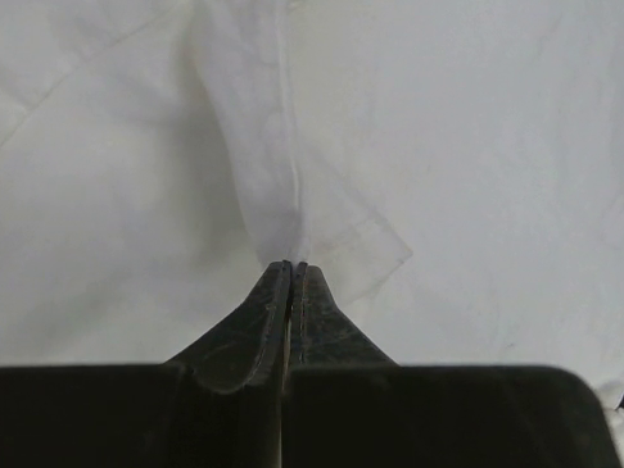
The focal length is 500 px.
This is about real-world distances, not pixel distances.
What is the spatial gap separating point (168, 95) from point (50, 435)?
6.28 inches

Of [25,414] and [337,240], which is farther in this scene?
[337,240]

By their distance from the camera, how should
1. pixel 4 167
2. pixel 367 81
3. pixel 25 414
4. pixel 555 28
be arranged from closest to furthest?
pixel 25 414 < pixel 4 167 < pixel 367 81 < pixel 555 28

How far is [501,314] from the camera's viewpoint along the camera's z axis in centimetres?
26.9

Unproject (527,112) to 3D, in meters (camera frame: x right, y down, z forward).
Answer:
(0.103, -0.058, 0.236)

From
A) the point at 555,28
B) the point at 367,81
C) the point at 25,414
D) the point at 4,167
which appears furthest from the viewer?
the point at 555,28

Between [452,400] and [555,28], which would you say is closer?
[452,400]

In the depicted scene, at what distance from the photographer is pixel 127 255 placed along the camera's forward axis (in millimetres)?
186

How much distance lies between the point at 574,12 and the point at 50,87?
0.742 feet

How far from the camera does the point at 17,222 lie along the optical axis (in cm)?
16.9

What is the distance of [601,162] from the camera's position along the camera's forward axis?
0.26 m

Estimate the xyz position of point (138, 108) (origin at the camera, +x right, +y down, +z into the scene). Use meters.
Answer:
(-0.060, -0.044, 0.172)

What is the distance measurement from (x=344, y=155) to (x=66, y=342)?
12.9 centimetres

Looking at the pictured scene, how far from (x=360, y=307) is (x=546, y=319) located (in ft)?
0.41

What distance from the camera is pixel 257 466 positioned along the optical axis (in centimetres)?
6.2

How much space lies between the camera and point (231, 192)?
194 millimetres

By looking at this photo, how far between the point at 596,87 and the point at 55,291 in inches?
10.32

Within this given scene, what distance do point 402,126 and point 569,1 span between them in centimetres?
10.2

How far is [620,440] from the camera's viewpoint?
0.34 m

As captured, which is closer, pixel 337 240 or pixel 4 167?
pixel 4 167

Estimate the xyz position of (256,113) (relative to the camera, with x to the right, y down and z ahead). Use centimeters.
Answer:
(-1.9, -4.2, 17.2)

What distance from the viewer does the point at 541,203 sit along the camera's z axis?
10.10 inches

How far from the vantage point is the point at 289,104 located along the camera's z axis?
0.18m
